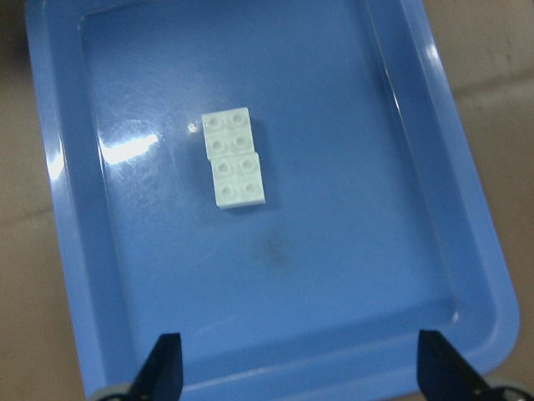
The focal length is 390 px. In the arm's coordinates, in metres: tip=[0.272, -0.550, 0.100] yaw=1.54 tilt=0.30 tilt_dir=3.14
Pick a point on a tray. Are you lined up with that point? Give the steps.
Tray: pixel (297, 296)
Going straight down, the gripper lands at: (289, 315)
Error right in the image: about 0.006 m
Error up in the image: about 0.012 m
Image right, in the arm's axes = (cos(yaw), sin(yaw)) = (cos(1.54), sin(1.54)) = (0.031, 1.000)
Image up, in the arm's axes = (-sin(yaw), cos(yaw)) = (-1.000, 0.031)
Move = error right * image right + error up * image up = 0.006 * (0.031, 1.000) + 0.012 * (-1.000, 0.031) = (-0.012, 0.006) m
Goal = tip + move = (0.272, -0.550) + (-0.012, 0.006) = (0.260, -0.544) m
Length of the move = sqrt((-0.012)^2 + 0.006^2) = 0.013 m
Lined up (within 0.02 m)? 0.013 < 0.02, so yes
